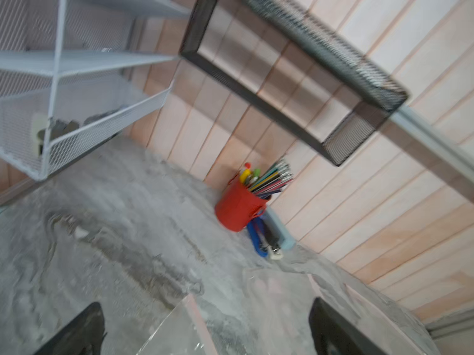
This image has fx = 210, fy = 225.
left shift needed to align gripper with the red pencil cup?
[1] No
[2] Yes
1

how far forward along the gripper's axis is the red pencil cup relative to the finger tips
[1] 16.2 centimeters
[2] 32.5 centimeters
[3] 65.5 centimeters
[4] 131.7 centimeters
2

